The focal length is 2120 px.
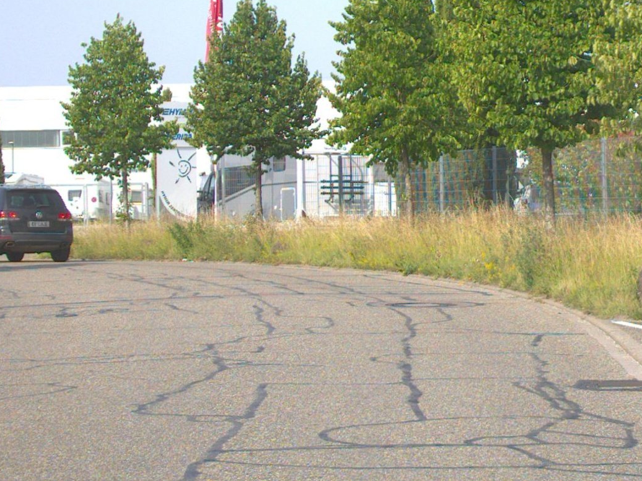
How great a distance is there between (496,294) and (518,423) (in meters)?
13.9

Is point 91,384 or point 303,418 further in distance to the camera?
point 91,384

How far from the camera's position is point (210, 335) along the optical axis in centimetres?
2052

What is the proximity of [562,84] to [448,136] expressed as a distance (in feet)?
28.3

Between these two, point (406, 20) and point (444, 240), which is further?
point (406, 20)

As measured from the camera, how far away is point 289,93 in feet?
149

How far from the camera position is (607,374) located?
16432 mm

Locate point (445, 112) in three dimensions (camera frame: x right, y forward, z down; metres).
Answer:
(2.20, 37.50, -2.25)

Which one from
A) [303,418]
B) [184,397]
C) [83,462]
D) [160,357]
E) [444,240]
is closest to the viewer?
[83,462]

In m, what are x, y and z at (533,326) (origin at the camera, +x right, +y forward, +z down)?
(2.18, 21.64, 0.87)

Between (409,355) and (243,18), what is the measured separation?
3664 centimetres

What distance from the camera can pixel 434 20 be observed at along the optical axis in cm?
3838

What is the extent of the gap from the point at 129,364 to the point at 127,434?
493 cm

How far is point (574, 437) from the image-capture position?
12.6 meters

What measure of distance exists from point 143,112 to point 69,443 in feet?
126

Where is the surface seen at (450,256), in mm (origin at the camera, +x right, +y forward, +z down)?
(2072, 33817, 253)

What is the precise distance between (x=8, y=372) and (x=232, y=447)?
19.3 feet

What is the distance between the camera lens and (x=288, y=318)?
22850 millimetres

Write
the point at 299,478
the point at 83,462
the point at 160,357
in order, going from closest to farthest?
the point at 299,478 < the point at 83,462 < the point at 160,357

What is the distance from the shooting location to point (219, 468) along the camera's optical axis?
11135mm

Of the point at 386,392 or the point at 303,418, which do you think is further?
the point at 386,392

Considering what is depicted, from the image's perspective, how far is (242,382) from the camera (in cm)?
1569

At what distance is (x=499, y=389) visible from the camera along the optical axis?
1521 cm
